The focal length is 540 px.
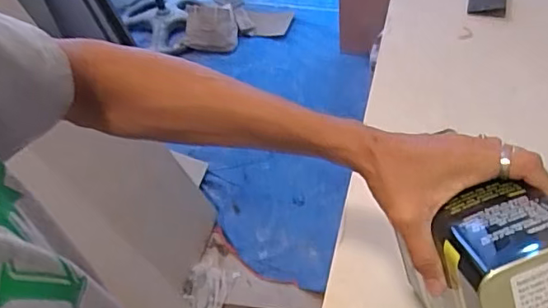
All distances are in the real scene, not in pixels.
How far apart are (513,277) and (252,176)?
1.617m

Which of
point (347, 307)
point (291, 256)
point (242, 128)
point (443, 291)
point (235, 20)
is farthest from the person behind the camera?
point (235, 20)

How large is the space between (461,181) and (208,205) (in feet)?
4.753

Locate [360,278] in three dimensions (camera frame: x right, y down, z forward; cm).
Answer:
(9.5, 13.5, 57.5)

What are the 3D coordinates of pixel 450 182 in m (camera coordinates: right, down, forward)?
(0.127, 0.020, 0.370)

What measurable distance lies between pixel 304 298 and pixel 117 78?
1221mm

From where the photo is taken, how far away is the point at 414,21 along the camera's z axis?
37.08 inches

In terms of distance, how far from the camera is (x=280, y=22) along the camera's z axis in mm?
2580

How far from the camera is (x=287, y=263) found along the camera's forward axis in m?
1.640

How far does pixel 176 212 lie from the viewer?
69.76 inches

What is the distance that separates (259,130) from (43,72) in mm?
149

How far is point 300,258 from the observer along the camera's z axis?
64.26 inches

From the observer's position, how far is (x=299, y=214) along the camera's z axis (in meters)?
1.832

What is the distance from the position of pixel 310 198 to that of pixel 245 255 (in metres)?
0.287

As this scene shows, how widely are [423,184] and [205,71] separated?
20.2 cm

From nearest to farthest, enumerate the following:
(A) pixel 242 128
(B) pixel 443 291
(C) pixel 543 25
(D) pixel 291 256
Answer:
(B) pixel 443 291, (A) pixel 242 128, (C) pixel 543 25, (D) pixel 291 256

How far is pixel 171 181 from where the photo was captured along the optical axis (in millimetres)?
1810

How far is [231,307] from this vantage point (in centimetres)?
160.8

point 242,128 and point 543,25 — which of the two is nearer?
point 242,128

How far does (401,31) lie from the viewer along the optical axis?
93.2cm

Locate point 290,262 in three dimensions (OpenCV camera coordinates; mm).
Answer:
(59, 325, 1638)

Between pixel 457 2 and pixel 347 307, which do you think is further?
pixel 457 2

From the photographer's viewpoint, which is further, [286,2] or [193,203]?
[286,2]
